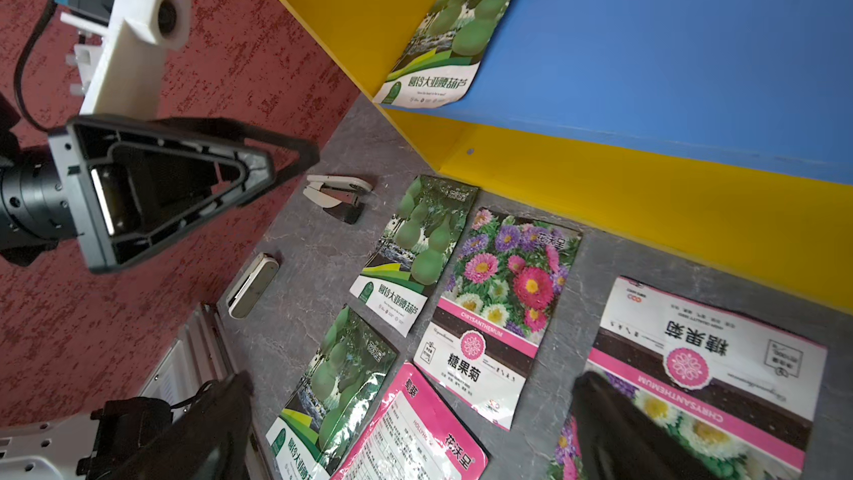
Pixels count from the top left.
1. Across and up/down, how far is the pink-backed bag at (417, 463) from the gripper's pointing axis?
0.9 cm right, 24.3 cm down
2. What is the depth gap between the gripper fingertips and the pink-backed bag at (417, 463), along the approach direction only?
About 11.1 cm
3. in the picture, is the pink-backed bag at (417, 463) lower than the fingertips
Yes
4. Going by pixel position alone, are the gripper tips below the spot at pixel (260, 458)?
No
